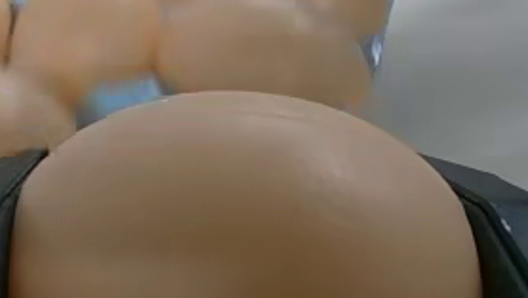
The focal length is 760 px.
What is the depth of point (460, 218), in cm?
7.6
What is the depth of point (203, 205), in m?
0.070
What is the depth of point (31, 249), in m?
0.075
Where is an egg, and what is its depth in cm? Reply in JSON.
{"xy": [246, 293], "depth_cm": 6.7}
